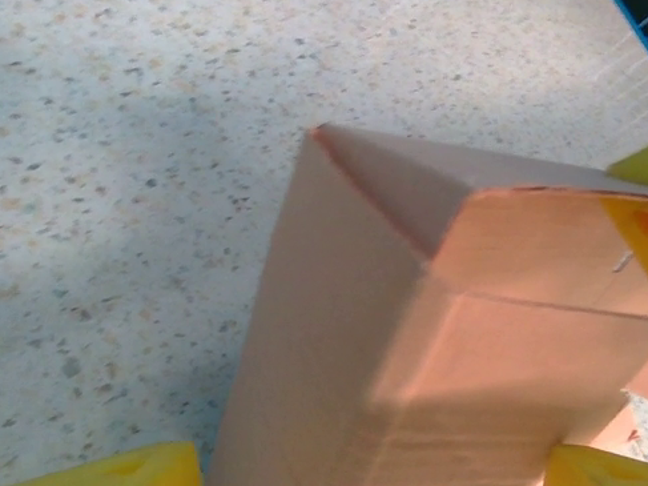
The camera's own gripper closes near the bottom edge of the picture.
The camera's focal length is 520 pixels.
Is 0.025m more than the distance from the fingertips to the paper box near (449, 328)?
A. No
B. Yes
A.
